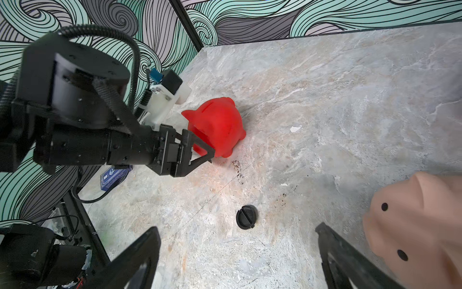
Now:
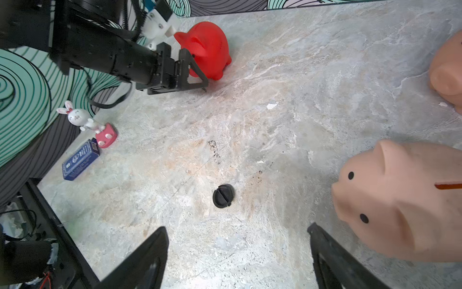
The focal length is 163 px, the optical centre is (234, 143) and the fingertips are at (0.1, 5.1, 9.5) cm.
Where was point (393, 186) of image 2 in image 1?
[435, 223]
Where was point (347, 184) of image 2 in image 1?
[381, 216]
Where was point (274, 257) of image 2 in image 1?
[300, 288]
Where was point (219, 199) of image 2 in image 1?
[242, 220]
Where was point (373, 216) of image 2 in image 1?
[413, 254]
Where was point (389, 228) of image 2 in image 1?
[434, 270]
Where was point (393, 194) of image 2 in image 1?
[436, 233]
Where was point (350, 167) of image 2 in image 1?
[383, 198]
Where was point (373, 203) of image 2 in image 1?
[413, 240]
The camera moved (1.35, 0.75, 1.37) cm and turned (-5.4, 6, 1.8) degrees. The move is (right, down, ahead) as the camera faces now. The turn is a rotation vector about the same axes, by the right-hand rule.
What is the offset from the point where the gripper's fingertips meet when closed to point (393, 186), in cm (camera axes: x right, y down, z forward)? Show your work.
Match in image 1: (435, 223)
Lens distortion: small
With the camera's turn undone = (435, 223) rotated by (5.4, -6, -1.8) degrees = (393, 192)
Parallax in y = 192 - 186 = 6 px, too small to triangulate
Depth ≈ 13.5 cm
Right of the camera ≈ 13.2 cm
Down from the camera ≈ 3.4 cm
From the fingertips = (right, down, depth) - fingertips = (13.2, 3.4, 13.5) - (0.1, 5.1, 9.5) = (13.1, -1.7, 4.0) cm
Would the fingertips close on that exact spot? no
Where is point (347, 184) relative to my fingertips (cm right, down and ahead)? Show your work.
Match in image 1: (381, 216)
Lens distortion: small
With the camera's turn undone = (381, 216) rotated by (5.4, -6, -1.8) degrees = (350, 189)
Parallax in y = 189 - 184 = 5 px, too small to triangulate
Depth ≈ 16.4 cm
Right of the camera ≈ 11.4 cm
Down from the camera ≈ 3.9 cm
From the fingertips = (right, down, depth) - fingertips = (11.4, 3.9, 16.4) - (0.1, 5.1, 9.5) = (11.3, -1.2, 6.9) cm
Would the fingertips close on that exact spot? no
